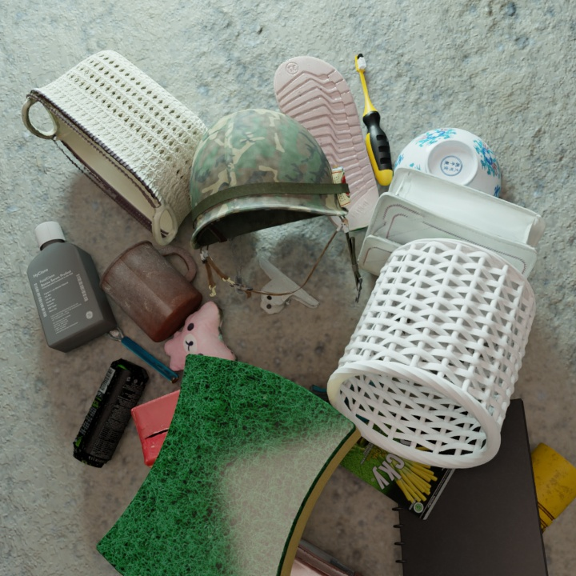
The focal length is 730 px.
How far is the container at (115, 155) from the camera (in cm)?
95.3
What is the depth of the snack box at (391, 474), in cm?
89.2
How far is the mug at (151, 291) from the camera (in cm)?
96.5
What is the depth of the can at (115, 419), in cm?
95.4
